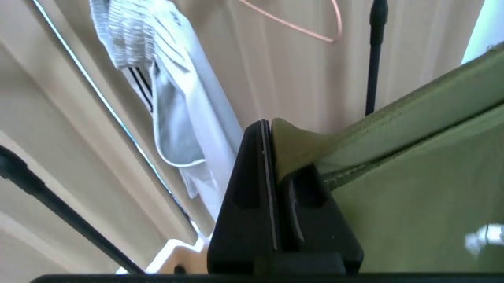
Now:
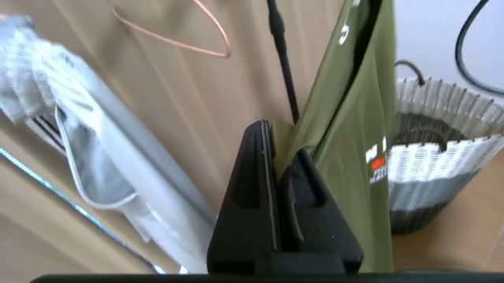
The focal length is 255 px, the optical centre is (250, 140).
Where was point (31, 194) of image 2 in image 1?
[110, 132]
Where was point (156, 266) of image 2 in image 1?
[191, 220]
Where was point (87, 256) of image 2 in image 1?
[141, 197]
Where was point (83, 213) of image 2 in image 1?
[146, 160]
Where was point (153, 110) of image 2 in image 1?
[227, 80]
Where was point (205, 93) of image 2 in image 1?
[279, 74]
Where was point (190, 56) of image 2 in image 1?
[274, 33]
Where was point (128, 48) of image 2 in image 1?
[219, 15]
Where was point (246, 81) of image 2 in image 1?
[323, 70]
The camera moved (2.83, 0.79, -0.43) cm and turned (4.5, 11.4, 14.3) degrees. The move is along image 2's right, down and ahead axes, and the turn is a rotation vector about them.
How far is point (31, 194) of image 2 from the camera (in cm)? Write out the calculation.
Match in image 1: (110, 132)
Lens distortion: small
Corrected for the turn = (110, 132) rotated by (-4.5, -11.4, -14.3) degrees = (40, 199)
Disparity in x = 40 − 31 = 9 px, too small to triangulate
Estimated depth ≈ 54.7 cm
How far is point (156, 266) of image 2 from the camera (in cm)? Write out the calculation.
Match in image 1: (191, 220)
Lens distortion: small
Corrected for the turn = (191, 220) rotated by (-4.5, -11.4, -14.3) degrees = (159, 268)
Disparity in x = 159 − 156 = 3 px, too small to triangulate
Estimated depth ≈ 86.1 cm
